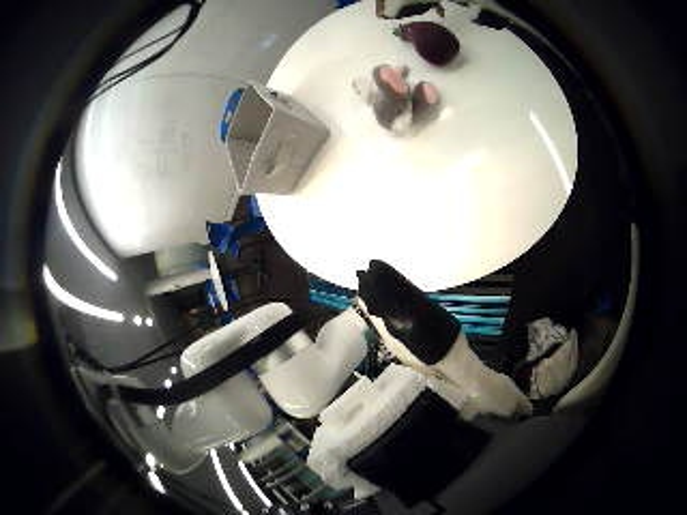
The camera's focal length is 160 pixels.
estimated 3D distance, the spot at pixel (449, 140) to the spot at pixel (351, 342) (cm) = 36.3
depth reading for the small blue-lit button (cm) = Not in view.
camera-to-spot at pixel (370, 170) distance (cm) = 30.3
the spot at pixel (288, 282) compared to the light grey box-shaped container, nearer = light grey box-shaped container
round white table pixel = (471, 202)
